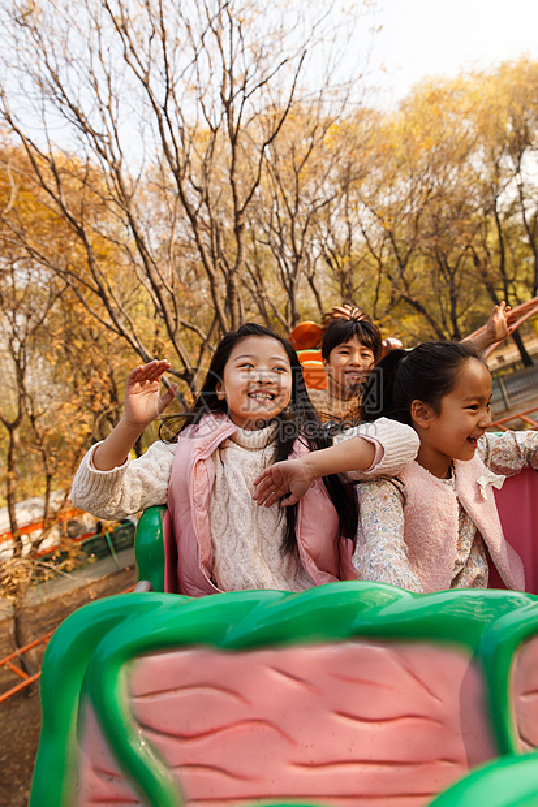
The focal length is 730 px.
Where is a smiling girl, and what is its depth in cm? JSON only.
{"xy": [228, 467], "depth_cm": 151.0}
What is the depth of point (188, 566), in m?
1.405
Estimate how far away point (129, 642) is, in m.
0.856
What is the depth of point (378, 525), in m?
1.267
